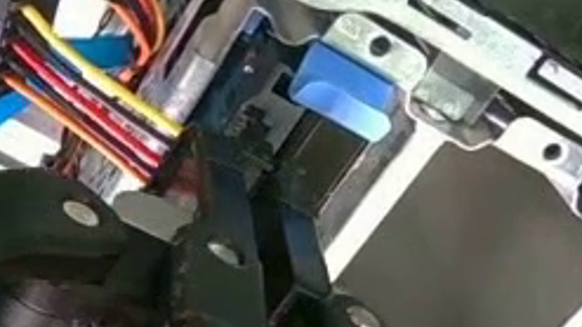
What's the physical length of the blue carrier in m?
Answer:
0.017
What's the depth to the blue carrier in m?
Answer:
0.149
